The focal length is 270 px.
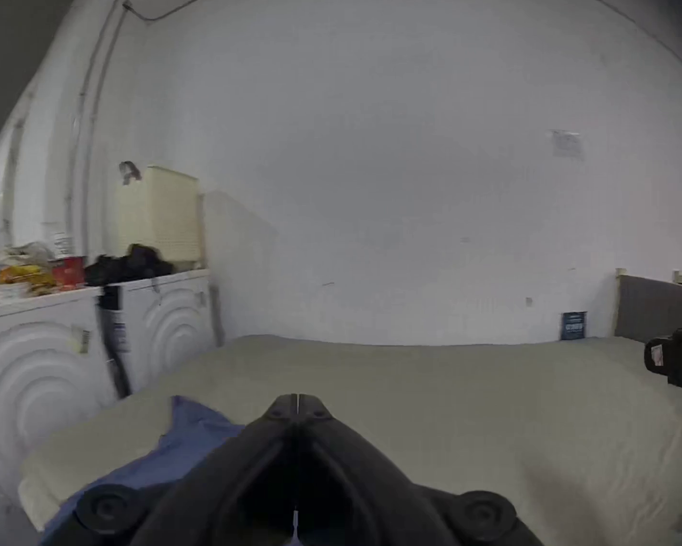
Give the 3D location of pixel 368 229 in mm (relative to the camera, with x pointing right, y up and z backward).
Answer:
(126, 198, -1235)

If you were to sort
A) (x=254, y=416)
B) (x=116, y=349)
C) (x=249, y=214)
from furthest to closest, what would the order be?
(x=249, y=214)
(x=116, y=349)
(x=254, y=416)

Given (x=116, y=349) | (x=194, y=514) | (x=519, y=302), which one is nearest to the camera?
(x=194, y=514)

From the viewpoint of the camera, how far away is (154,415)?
0.524 meters

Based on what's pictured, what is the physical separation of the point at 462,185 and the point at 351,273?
66.7 centimetres

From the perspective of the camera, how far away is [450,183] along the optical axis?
115.7 cm

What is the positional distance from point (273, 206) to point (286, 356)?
28.74 inches

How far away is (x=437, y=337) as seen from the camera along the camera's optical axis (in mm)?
1208

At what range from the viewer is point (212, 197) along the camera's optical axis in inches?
53.47

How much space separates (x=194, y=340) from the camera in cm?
109.3

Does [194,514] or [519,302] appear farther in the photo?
[519,302]

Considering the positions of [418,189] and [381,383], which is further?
[418,189]

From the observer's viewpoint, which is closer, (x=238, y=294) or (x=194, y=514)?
(x=194, y=514)

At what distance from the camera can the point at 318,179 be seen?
4.111ft

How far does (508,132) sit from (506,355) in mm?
1026

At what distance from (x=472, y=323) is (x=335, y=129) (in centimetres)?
112.1

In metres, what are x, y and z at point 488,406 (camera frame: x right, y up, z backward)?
(0.408, -0.348, -0.614)

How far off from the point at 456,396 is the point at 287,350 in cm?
69.7

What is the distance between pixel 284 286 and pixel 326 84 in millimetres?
1081

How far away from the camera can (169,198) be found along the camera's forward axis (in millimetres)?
1049

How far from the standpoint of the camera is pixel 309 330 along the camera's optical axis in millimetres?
1317

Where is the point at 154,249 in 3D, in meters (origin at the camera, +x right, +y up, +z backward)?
(-0.740, 0.102, -0.912)

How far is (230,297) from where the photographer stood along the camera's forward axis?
1.383m
